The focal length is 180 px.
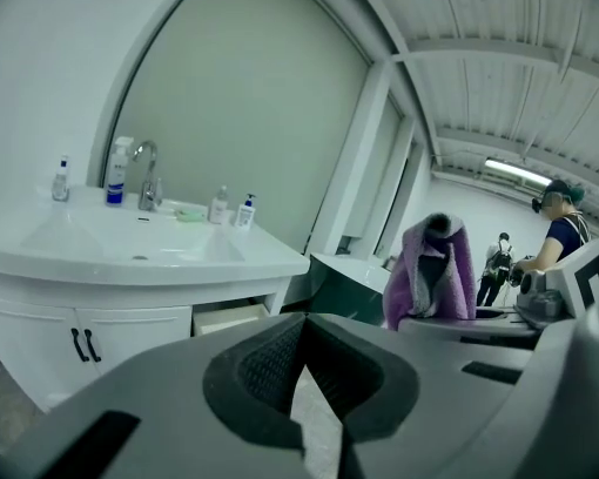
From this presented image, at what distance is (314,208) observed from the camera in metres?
1.555

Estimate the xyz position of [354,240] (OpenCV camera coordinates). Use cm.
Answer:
(77.6, 1.3, 245.9)

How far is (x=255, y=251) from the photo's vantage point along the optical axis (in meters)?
0.552

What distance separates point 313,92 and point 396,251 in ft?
9.726

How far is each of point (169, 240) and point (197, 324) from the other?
0.251 m

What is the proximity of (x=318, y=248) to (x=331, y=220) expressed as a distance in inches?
11.26

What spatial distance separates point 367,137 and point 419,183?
7.495ft

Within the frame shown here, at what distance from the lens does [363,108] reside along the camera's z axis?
1.314 meters

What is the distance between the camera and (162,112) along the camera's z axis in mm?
582

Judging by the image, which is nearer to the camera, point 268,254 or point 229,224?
point 268,254

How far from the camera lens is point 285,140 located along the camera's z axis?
1089mm

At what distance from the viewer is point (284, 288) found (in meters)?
0.636

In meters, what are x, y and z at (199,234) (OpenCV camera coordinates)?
(-0.342, -0.015, 0.559)

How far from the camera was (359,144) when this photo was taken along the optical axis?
1.359 metres

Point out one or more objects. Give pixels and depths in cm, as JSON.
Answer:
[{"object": "towel", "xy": [432, 270], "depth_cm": 11.9}, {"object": "drawer", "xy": [228, 317], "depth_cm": 55.2}]

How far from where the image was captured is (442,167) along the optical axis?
3.266 m

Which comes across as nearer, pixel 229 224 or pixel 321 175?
pixel 229 224

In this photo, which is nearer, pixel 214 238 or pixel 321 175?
pixel 214 238
